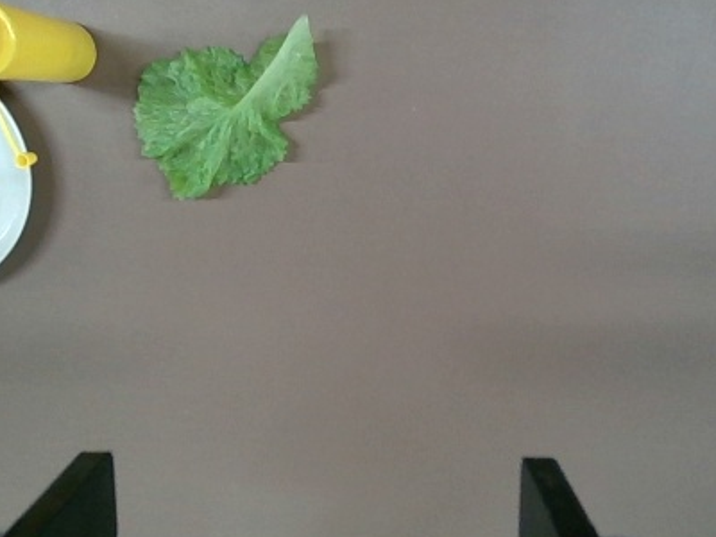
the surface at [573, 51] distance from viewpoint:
53.1 cm
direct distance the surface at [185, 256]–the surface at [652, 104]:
40.0 cm
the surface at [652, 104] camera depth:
53.9 cm
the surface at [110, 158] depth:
56.4 cm
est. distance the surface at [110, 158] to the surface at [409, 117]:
24.6 cm
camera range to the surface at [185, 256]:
58.2 cm
